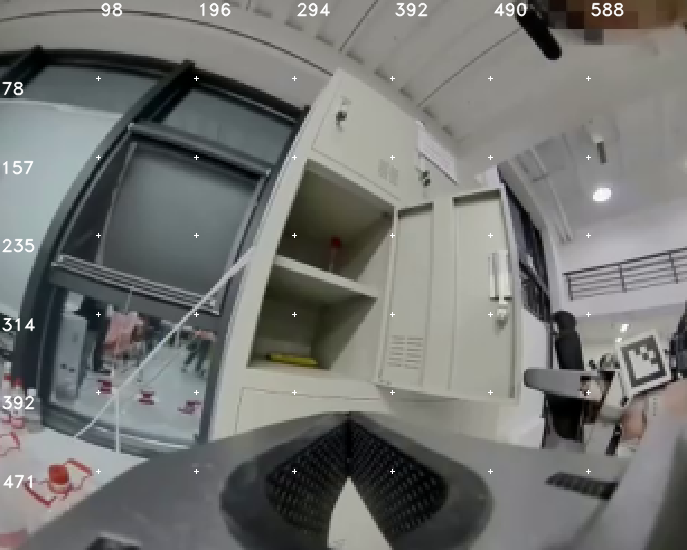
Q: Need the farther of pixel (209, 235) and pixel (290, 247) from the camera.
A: Pixel (209, 235) is further away.
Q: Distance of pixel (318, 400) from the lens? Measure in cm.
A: 34 centimetres.
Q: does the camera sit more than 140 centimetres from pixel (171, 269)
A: No.
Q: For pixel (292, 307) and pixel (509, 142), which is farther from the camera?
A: Pixel (509, 142) is the more distant one.
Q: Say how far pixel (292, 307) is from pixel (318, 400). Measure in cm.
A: About 47 centimetres, straight-line.
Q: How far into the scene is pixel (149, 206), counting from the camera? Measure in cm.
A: It's 94 centimetres away.
